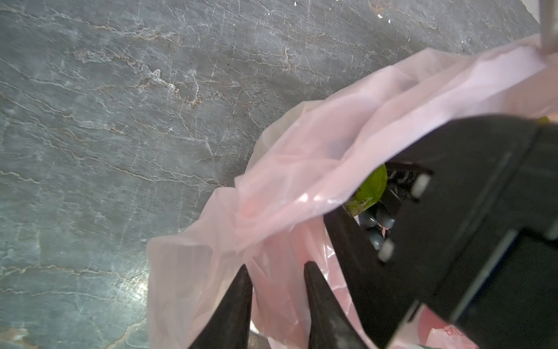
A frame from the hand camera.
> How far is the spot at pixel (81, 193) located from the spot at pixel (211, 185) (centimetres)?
around 7.9 cm
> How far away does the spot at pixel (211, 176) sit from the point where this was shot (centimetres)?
around 15.0 cm
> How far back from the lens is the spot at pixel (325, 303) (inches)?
around 2.7 in
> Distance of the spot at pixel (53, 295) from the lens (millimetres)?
around 115 mm
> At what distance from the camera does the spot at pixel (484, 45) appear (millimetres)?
around 292 mm
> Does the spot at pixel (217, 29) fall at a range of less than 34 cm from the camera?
yep
